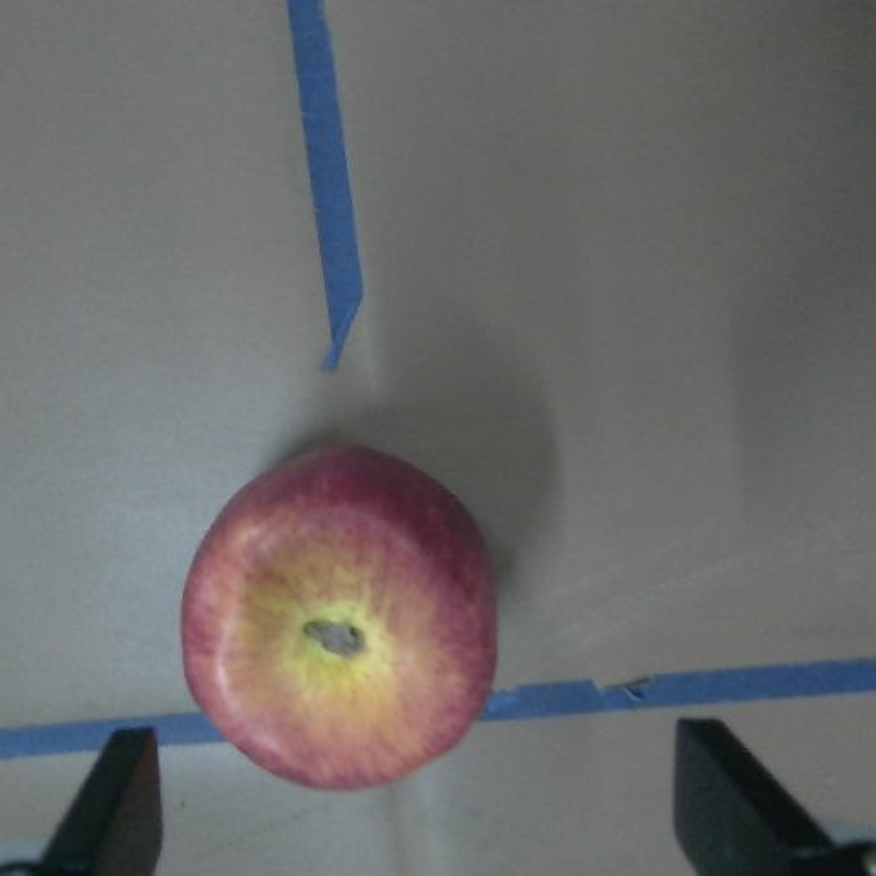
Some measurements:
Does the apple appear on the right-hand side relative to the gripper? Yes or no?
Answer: No
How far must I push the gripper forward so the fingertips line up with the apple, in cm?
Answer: The along-axis distance from the fingertips to the apple works out to 1.4 centimetres.
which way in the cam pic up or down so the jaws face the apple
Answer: Pointing the TCP at the apple means moving it in the image up.
